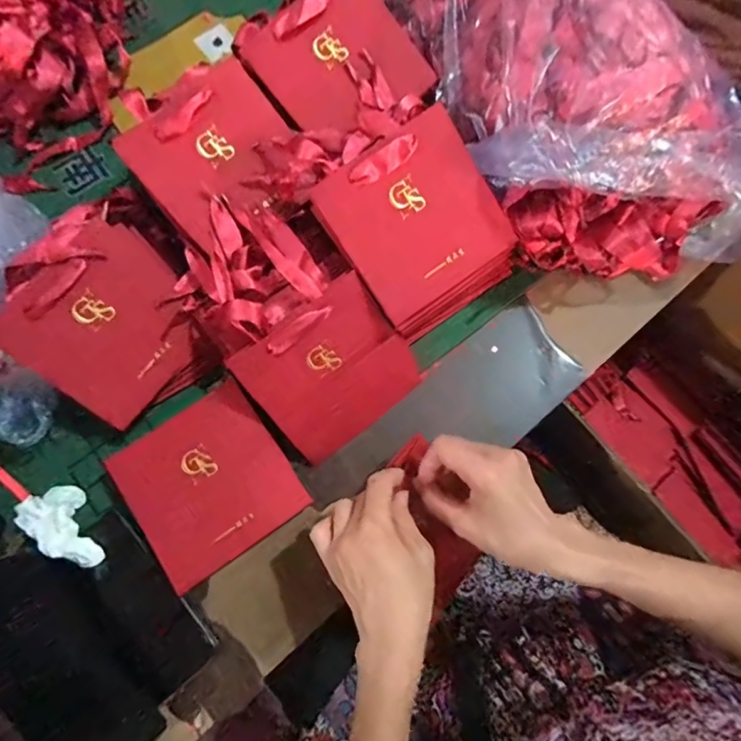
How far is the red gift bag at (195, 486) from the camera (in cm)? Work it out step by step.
Edges: (140, 528), (274, 439)
Actual size ≈ 15.0 cm
Size in pixels = √((274 - 140)² + (528 - 439)²) = 161 px
Focal length ≈ 480 px
Depth = focal length × actual size / size in pixels = 480 × 15.0 / 161 = 44.7 cm
